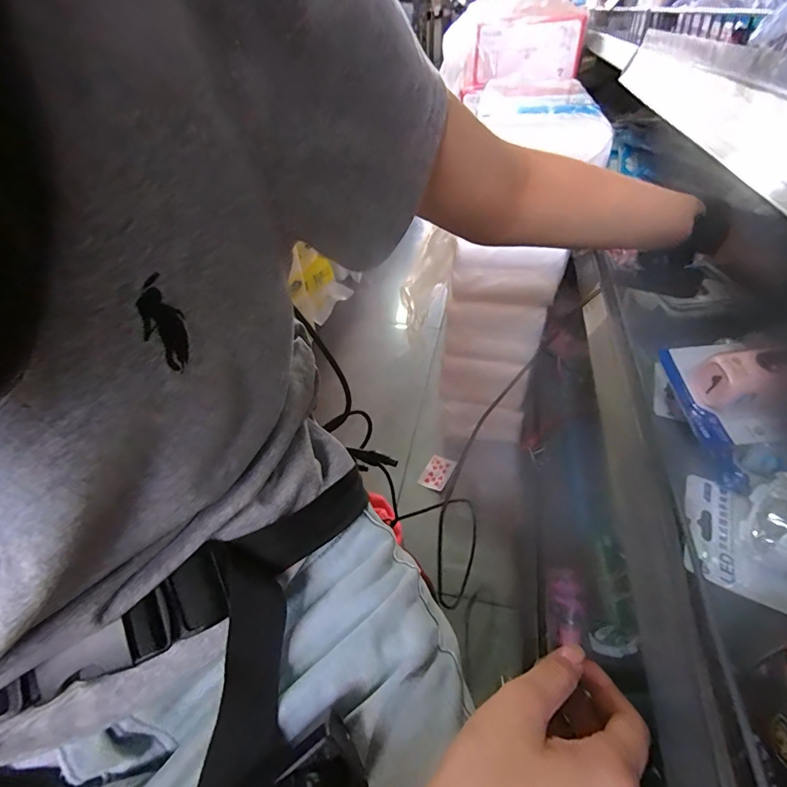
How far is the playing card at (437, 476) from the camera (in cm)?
90.7
